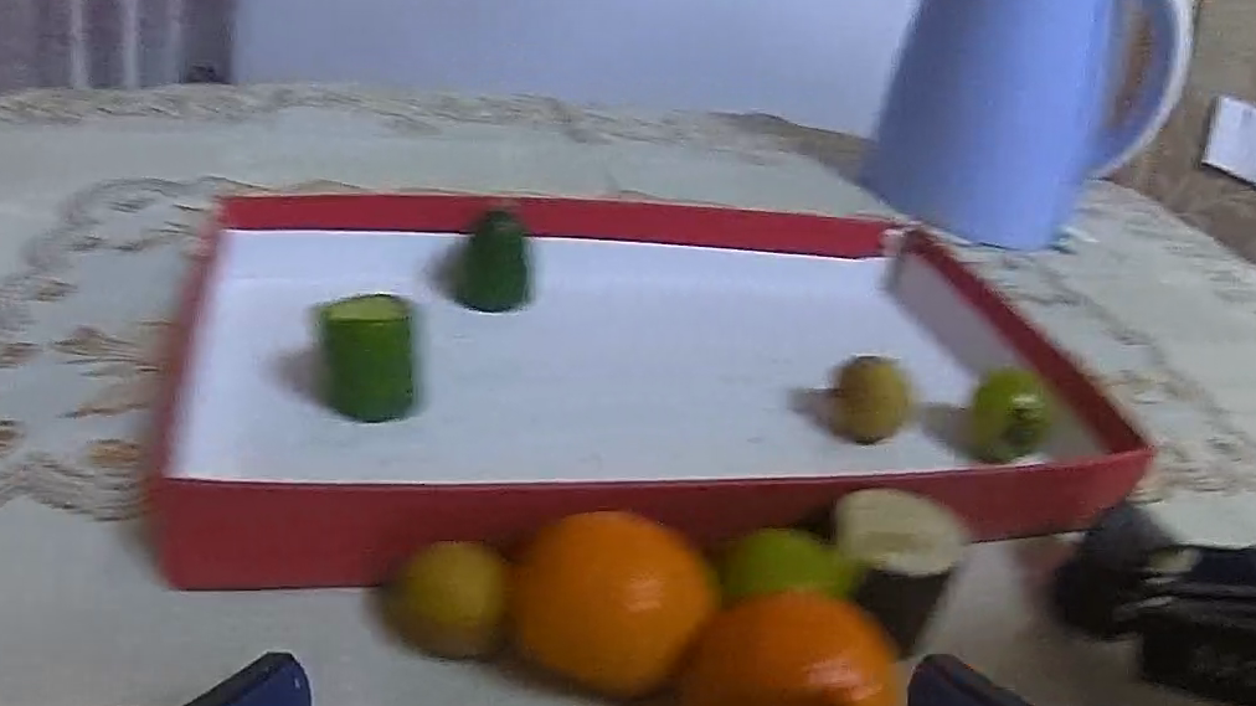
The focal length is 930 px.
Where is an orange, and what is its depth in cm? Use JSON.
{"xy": [613, 594], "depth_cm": 18.6}
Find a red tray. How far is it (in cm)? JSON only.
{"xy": [675, 336], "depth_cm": 35.7}
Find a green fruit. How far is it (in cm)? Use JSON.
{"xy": [1013, 410], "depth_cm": 30.6}
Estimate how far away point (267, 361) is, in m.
0.296
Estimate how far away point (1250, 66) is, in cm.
84.2
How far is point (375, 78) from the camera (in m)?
1.212
